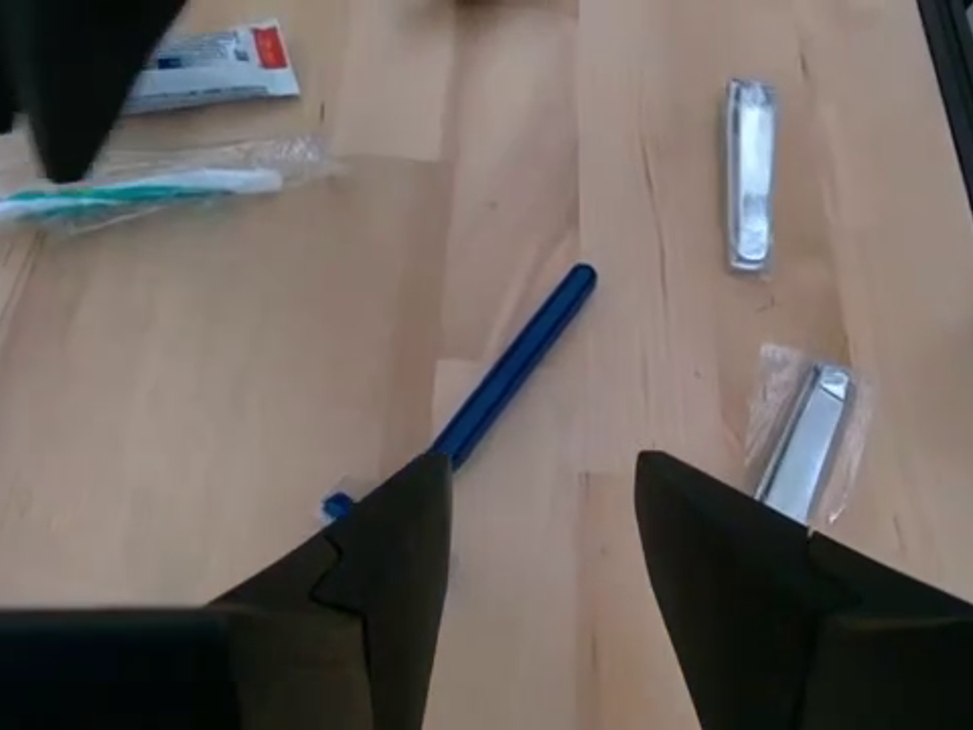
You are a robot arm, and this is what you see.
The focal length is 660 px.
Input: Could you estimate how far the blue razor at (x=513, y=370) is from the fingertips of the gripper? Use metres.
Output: Approximately 0.096 m.
